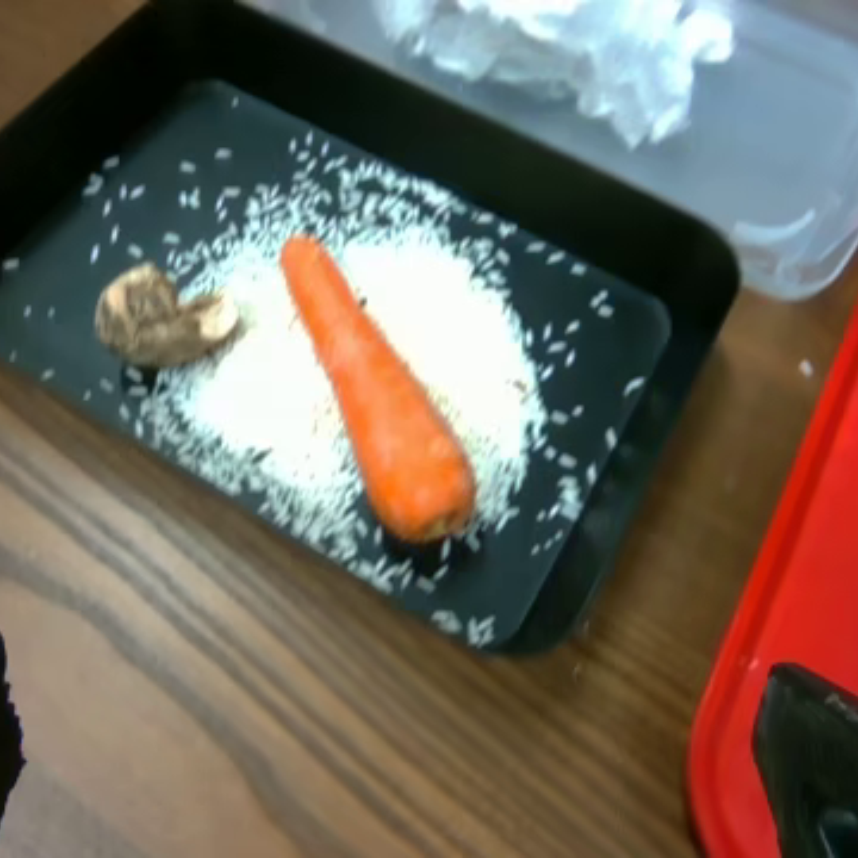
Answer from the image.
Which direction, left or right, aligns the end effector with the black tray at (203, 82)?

left

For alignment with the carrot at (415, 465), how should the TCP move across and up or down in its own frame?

right 10mm; down 49mm

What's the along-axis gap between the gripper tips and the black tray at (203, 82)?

about 328mm

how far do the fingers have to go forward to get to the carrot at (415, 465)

about 151mm

